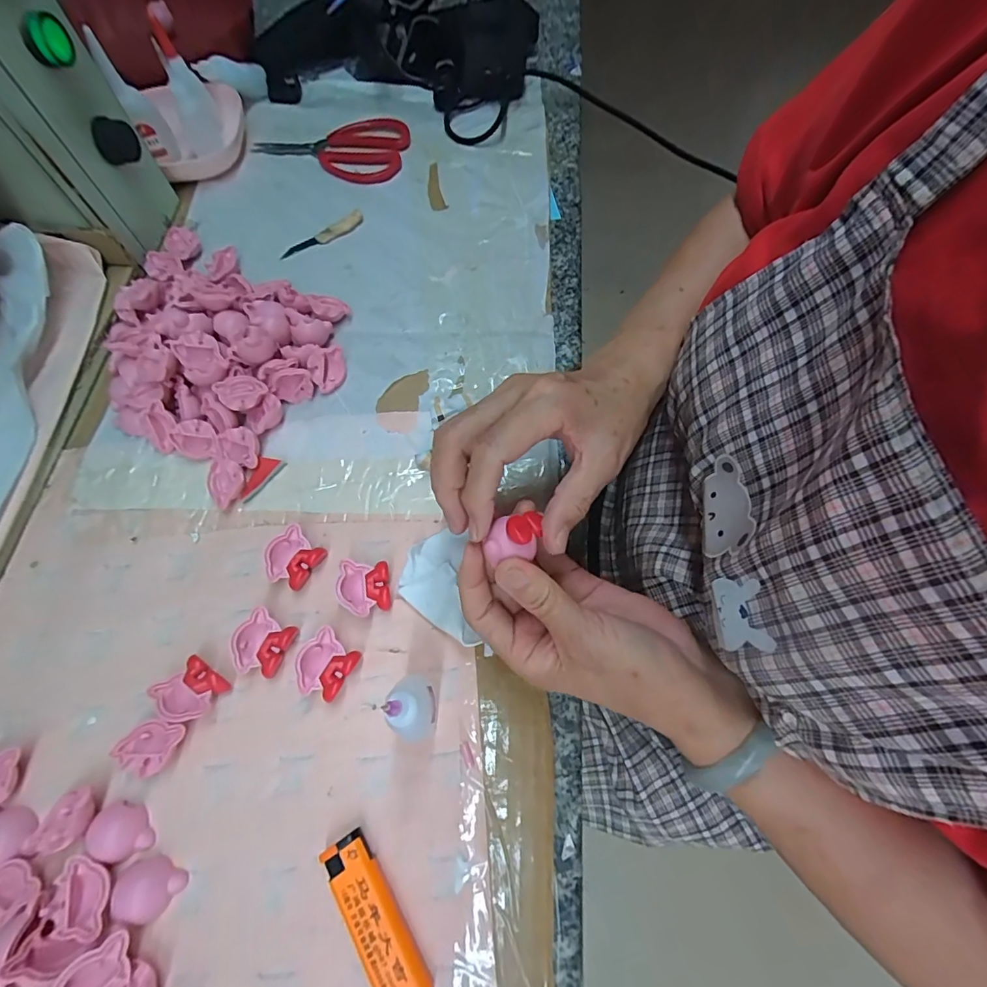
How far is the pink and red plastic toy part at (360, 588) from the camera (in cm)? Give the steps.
Edge pixels: (363, 564), (363, 617)
Real size ≈ 3.4 cm
Size in the image = 617 − 564 = 53 px
Focal length ≈ 470 px
Depth = focal length × real size ÷ size in the image = 470 × 3.4 ÷ 53 = 30.2 cm
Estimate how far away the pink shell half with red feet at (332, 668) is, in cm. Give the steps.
Edge pixels: (339, 641), (302, 694)
Real size ≈ 3.9 cm
Size in the image = √((339 − 302)² + (694 − 641)²) = 65 px
Depth = focal length × real size ÷ size in the image = 470 × 3.9 ÷ 65 = 28.2 cm
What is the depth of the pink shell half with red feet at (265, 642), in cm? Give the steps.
Edge pixels: (272, 618), (240, 673)
Real size ≈ 4.0 cm
Size in the image = √((272 − 240)² + (673 − 618)²) = 64 px
Depth = focal length × real size ÷ size in the image = 470 × 4.0 ÷ 64 = 29.4 cm
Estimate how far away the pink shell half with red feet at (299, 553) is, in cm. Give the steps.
Edge pixels: (306, 538), (271, 581)
Real size ≈ 3.7 cm
Size in the image = √((306 − 271)² + (581 − 538)²) = 55 px
Depth = focal length × real size ÷ size in the image = 470 × 3.7 ÷ 55 = 31.6 cm
